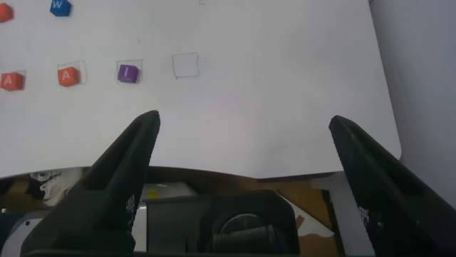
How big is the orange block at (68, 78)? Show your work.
Real span ≈ 3.3 cm
Edges: (67, 68), (69, 85)
Span in pixels = √((69 - 67)² + (85 - 68)²) = 17 px
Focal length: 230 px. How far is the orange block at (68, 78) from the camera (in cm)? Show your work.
Depth = focal length × real span / span in pixels = 230 × 3.3 / 17 = 44.6 cm
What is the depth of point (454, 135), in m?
0.328
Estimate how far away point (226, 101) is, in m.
0.420
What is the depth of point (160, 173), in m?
0.415
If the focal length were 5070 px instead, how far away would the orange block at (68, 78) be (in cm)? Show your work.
Depth = focal length × real span / span in pixels = 5070 × 3.3 / 17 = 984.2 cm
